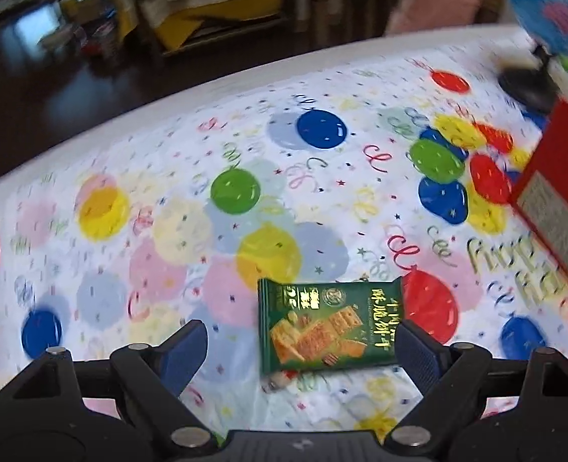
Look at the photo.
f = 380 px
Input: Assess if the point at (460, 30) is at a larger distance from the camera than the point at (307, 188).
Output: yes
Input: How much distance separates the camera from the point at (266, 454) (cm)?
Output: 5.2
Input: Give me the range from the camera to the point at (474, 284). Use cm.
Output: 22.8
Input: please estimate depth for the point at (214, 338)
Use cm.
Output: 21.7
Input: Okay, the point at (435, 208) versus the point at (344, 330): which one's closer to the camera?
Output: point at (344, 330)
